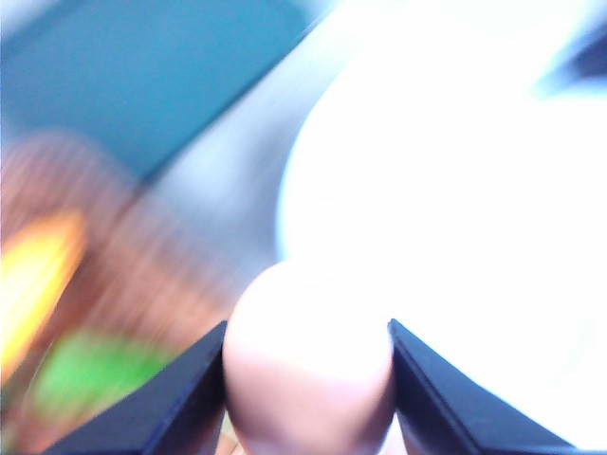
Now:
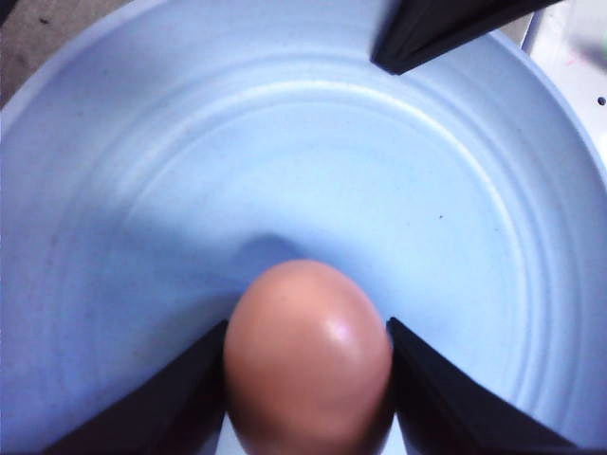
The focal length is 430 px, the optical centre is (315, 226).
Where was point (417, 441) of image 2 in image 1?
on the gripper
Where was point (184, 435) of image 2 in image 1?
on the gripper
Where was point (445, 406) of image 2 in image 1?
on the gripper
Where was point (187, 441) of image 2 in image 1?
on the gripper
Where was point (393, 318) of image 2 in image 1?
on the gripper
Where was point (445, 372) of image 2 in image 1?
on the gripper
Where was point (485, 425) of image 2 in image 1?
on the gripper
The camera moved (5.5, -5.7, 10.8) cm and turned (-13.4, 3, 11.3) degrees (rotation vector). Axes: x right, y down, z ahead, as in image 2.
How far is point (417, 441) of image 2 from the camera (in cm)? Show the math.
In image 1: it moves with the camera, so can't triangulate
Depth by eye ~ 9.4 cm
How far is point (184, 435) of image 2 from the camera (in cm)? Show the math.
In image 1: it moves with the camera, so can't triangulate
Depth by eye ~ 8.3 cm
